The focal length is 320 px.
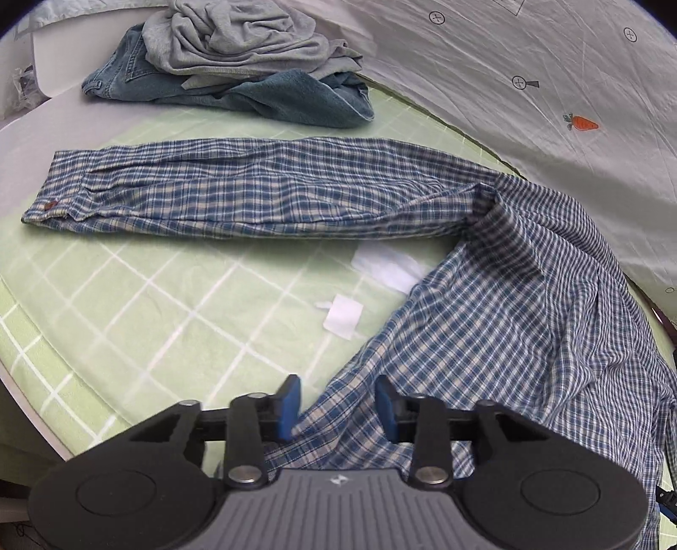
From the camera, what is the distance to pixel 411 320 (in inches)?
8.09

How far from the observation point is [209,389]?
0.156 metres

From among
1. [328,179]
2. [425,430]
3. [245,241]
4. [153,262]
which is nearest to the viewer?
[425,430]

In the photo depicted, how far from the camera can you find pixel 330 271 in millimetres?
222

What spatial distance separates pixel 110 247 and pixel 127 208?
0.030 meters

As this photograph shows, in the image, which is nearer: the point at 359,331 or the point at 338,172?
the point at 359,331

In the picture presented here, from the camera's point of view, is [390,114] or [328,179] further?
[390,114]

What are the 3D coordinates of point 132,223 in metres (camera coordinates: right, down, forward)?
(-0.138, -0.056, 0.175)

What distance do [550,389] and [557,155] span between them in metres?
0.481

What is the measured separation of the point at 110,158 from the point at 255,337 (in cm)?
21.0

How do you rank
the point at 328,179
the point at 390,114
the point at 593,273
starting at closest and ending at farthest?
the point at 328,179 < the point at 593,273 < the point at 390,114

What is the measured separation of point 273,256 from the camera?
0.699 feet

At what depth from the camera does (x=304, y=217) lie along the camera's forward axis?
0.208m

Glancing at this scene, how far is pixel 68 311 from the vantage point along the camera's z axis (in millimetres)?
144

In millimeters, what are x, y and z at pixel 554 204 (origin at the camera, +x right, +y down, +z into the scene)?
(316, -150, 367)

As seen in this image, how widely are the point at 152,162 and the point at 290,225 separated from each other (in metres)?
0.140

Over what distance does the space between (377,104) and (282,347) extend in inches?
17.43

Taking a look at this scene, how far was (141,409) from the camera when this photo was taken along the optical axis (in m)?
0.137

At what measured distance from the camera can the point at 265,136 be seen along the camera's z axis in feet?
0.949

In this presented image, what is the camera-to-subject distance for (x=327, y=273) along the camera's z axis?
220 millimetres

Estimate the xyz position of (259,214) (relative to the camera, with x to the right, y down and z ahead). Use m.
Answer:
(-0.053, -0.061, 0.202)

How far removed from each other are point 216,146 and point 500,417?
279 millimetres

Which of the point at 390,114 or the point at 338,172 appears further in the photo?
the point at 390,114
